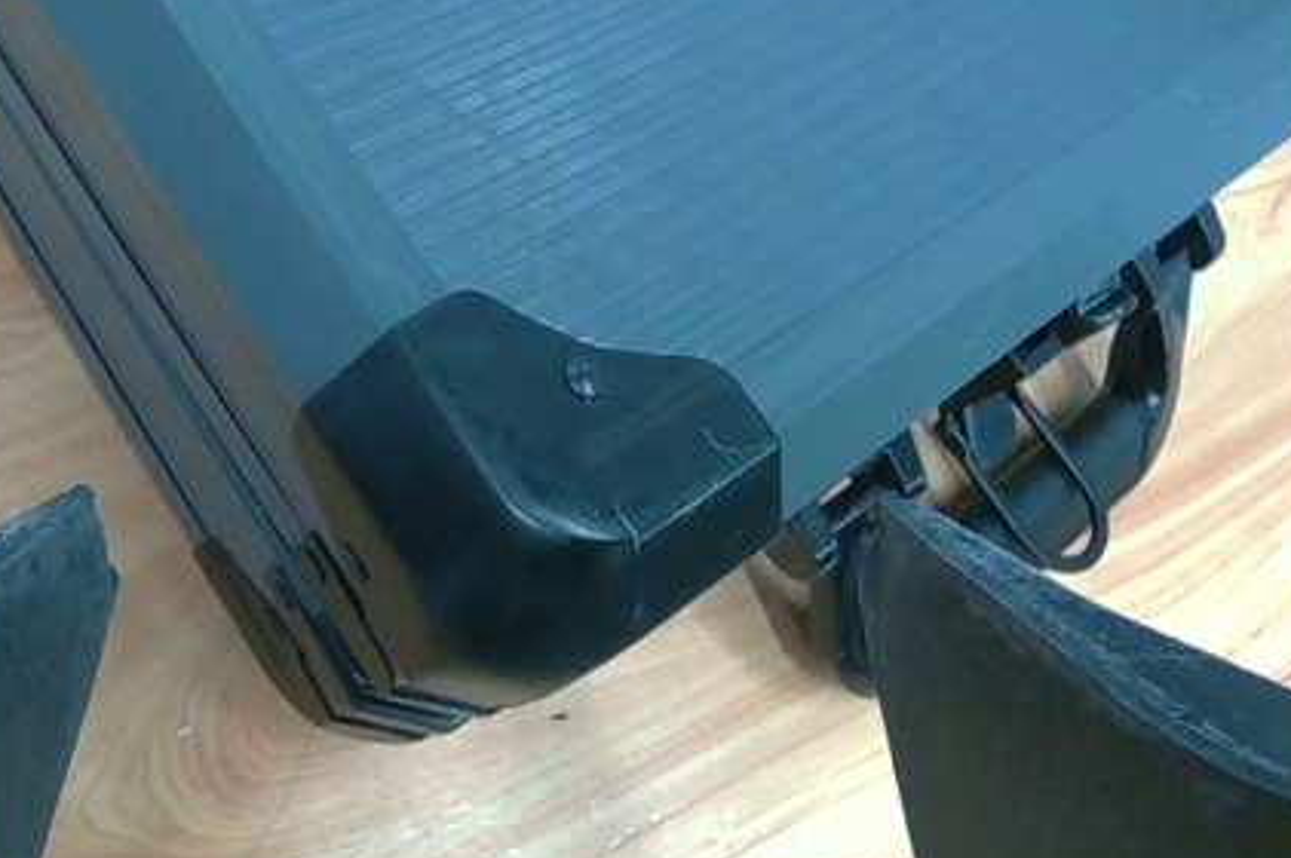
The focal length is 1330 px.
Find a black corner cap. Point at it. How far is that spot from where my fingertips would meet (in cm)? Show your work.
Where the fingertips would meet: pixel (484, 526), depth ≈ 14.9 cm
Black corner cap: pixel (541, 482), depth ≈ 16.2 cm
Forward = object depth - fingertip depth = 16.2 - 14.9 = 1.3 cm
Right of the fingertips ≈ 0.7 cm
Down from the fingertips ≈ -0.4 cm
Total distance = √(forward² + right² + down²) = √(1.3² + 0.7² + (-0.4)²) = 1.5 cm
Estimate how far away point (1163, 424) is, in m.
0.331
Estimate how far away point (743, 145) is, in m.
0.198
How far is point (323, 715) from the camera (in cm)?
22.3
